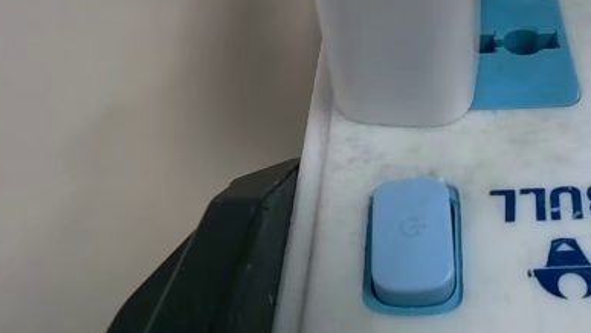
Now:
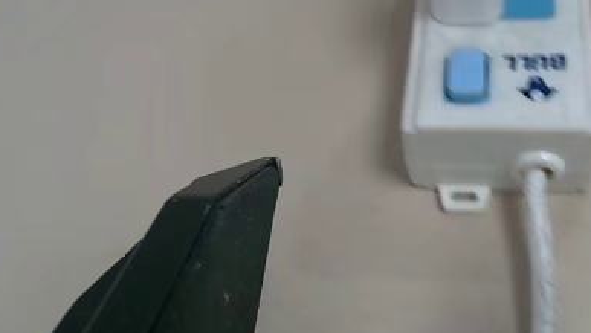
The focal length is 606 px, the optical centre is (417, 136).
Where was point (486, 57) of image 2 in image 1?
[454, 194]
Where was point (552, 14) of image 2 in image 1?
[574, 95]
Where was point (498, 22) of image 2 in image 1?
[472, 114]
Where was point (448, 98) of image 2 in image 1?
[375, 299]
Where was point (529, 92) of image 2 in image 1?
[552, 279]
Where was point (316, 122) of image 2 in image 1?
hidden
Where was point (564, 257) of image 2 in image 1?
out of view
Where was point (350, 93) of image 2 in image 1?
hidden
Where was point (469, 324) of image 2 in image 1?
out of view
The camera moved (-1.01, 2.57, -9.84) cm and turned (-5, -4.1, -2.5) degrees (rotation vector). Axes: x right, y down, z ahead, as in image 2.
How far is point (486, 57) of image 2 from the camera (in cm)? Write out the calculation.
In image 1: (454, 194)
Lens distortion: small
With the camera's turn undone = (454, 194) rotated by (5, 4.1, 2.5) degrees = (496, 144)
Parallax in y = 144 − 57 = 87 px
Pixels from centre = 144 − 136 = 8 px
Depth = (focal length × move down − pixels from centre × move ahead) / parallax = (606 × 2.57 − 8 × (-9.84)) / 87 = (1557.42 − (-78.72)) / 87 = 1636.14 / 87 = 18.8 cm
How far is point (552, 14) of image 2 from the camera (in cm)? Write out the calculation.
In image 1: (574, 95)
Lens distortion: small
With the camera's turn undone = (574, 95) rotated by (5, 4.1, 2.5) degrees = (626, 48)
Parallax in x = 626 − 552 = 74 px
Pixels from centre = 626 − 417 = 209 px
Depth = (focal length × move right − pixels from centre × move ahead) / parallax = (606 × (-1.01) − 209 × (-9.84)) / 74 = (-612.06 − (-2056.56)) / 74 = 1444.5 / 74 = 19.5 cm
